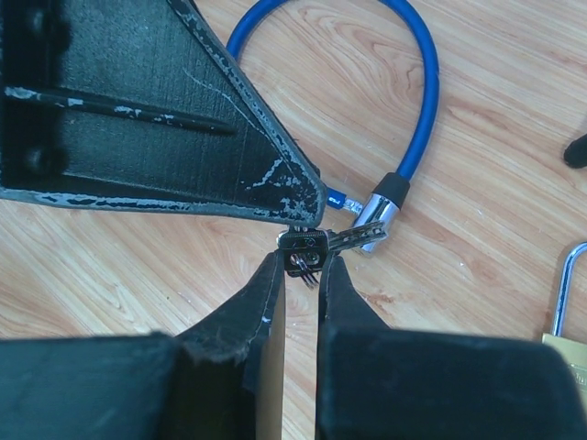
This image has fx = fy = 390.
<question>Which one is farther, camera-wise: the spot at pixel (335, 185) or the spot at pixel (351, 304)?</question>
<answer>Of the spot at pixel (335, 185) and the spot at pixel (351, 304), the camera is farther from the spot at pixel (335, 185).</answer>
<question>Camera-to-spot at pixel (484, 218) range, in centimetres?</question>
<answer>The camera is separated from the spot at pixel (484, 218) by 27.3 cm.</answer>
<question>is the spot at pixel (348, 52) further away than 24 cm from cam</question>
<answer>yes</answer>
